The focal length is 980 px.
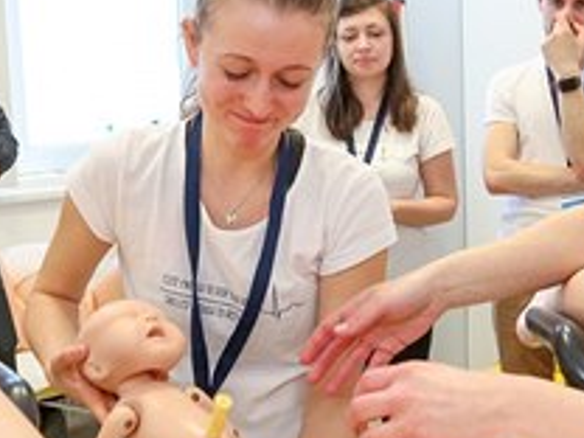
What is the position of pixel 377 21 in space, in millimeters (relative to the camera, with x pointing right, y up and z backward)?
(256, 586, -2890)

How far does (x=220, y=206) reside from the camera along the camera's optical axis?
136cm

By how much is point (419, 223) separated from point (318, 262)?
1.62 m

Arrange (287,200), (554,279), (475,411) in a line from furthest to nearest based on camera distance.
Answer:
(287,200) > (554,279) > (475,411)

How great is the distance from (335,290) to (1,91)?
3206 mm

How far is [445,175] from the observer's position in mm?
2983

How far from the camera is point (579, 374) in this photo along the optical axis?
34.7 inches

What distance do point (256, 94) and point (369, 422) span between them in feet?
1.91

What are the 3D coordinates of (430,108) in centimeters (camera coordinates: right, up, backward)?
(43, 34, -301)

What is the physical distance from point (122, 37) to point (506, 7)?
1.83 metres

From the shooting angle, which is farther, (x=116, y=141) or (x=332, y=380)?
(x=116, y=141)

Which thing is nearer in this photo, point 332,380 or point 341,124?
point 332,380

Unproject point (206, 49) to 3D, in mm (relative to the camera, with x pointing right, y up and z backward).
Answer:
(-109, 219, -1271)

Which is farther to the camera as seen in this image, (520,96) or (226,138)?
(520,96)

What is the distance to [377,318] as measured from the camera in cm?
110

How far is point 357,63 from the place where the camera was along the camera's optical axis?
2921mm

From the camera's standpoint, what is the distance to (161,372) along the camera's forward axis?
3.37 ft

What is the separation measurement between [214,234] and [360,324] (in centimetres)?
31

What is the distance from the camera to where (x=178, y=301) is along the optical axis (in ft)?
4.39

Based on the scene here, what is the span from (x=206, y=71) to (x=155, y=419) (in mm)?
502

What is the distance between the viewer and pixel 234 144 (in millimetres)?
1322

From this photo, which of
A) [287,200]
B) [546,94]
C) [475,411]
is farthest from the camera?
[546,94]

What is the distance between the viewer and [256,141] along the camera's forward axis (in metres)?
1.30
